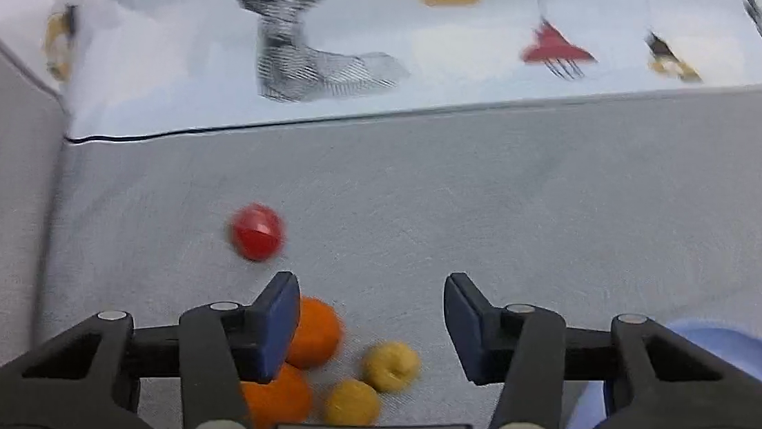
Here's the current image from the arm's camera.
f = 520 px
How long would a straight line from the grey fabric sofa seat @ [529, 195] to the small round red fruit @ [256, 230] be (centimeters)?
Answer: around 18.9 centimeters
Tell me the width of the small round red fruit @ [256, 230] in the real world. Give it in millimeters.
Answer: around 33 millimeters
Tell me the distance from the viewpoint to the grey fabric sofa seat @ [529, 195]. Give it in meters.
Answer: around 0.354 meters
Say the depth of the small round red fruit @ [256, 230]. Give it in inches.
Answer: around 11.6 inches
